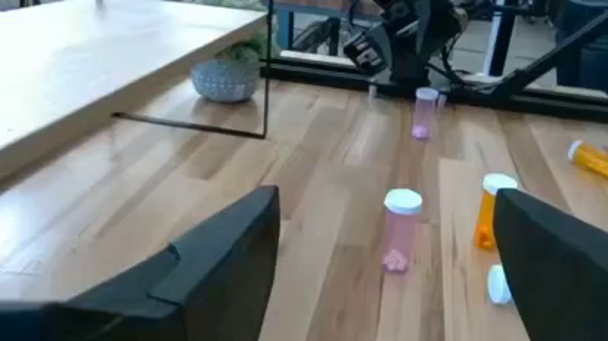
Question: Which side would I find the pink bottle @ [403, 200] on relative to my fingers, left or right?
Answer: right

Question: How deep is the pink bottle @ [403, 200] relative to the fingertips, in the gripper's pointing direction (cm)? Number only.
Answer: 21.3

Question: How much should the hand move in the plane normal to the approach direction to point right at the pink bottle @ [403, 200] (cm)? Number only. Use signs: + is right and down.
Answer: [2.6, 11.2]

